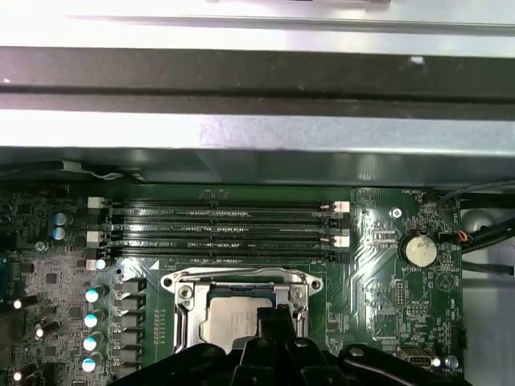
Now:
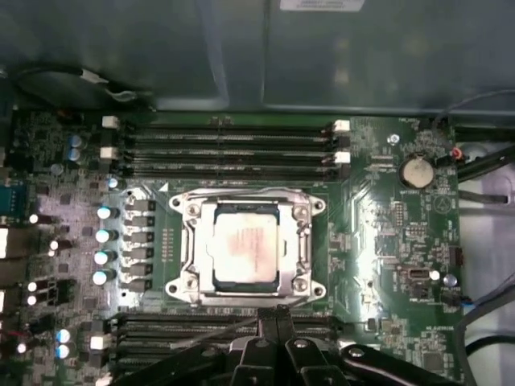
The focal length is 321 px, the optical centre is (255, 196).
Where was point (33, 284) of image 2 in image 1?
[18, 374]
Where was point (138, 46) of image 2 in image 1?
[120, 155]
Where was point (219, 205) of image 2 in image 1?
[212, 286]
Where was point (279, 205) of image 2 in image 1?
[275, 287]
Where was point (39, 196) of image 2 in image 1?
[24, 274]
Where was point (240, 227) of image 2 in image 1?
[234, 311]
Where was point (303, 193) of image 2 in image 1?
[300, 272]
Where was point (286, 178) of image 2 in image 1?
[283, 254]
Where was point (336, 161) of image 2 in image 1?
[335, 244]
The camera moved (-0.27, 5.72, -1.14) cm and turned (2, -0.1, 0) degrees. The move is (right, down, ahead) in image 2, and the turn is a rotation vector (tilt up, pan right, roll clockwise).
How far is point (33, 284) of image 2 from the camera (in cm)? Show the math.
Same point in image 1: (18, 374)
Lens distortion: small
Without the rotation = (18, 374) rotated by (-2, 0.1, 0) degrees = (14, 389)
Shift in y = 389 - 284 = 105 px
Pixels from centre = 389 - 196 = 193 px
Depth = (focal length * move down - pixels from centre * move ahead) / shift = (321 * 5.72 - 193 * (-1.14)) / 105 = (1836.12 - (-220.02)) / 105 = 2056.14 / 105 = 19.6 cm
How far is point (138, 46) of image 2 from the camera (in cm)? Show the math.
Same point in image 1: (120, 155)
Lens distortion: small
Without the rotation = (120, 155) rotated by (-2, 0.1, 0) degrees = (121, 166)
Shift in y = 166 - 46 = 120 px
Pixels from centre = 166 - 196 = -30 px
Depth = (focal length * move down - pixels from centre * move ahead) / shift = (321 * 5.72 - (-30) * (-1.14)) / 120 = (1836.12 - 34.2) / 120 = 1801.92 / 120 = 15.0 cm
